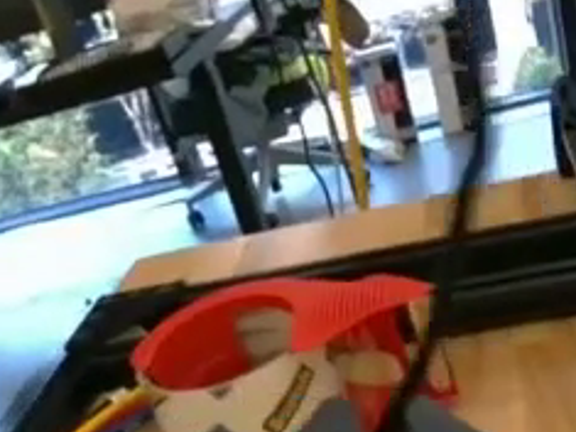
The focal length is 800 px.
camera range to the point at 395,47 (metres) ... 3.2
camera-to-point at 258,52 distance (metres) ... 2.6
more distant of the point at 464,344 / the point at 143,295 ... point at 143,295
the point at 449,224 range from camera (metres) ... 0.5
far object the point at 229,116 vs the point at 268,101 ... point at 268,101
